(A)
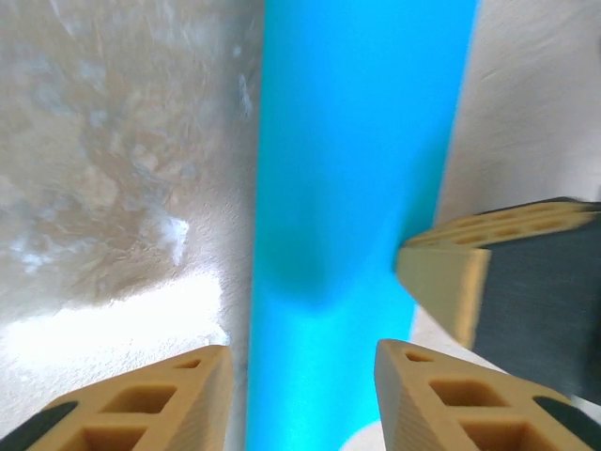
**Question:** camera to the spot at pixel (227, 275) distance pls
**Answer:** Somewhere near 0.119 m.

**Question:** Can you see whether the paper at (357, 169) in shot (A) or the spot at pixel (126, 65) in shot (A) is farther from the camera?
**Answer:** The paper at (357, 169) in shot (A) is the farther one.

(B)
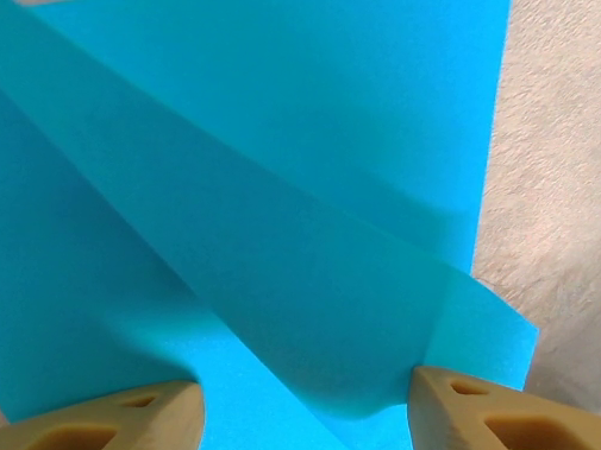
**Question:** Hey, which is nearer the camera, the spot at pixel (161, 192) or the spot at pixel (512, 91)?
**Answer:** The nearer one is the spot at pixel (161, 192).

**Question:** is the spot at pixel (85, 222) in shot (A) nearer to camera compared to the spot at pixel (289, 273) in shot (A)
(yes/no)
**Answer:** Yes.

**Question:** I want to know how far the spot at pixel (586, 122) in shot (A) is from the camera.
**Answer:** I'd say 0.178 m.

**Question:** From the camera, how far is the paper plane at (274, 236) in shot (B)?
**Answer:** About 0.079 m.

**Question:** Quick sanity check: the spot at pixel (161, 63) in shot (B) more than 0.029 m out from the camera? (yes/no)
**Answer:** Yes.

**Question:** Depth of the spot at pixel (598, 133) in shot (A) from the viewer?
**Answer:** About 0.186 m.

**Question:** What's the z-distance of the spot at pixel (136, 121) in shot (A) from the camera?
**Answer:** 0.092 m, roughly.

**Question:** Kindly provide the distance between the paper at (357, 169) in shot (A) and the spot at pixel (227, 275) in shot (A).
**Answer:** It comes to 0.056 m.

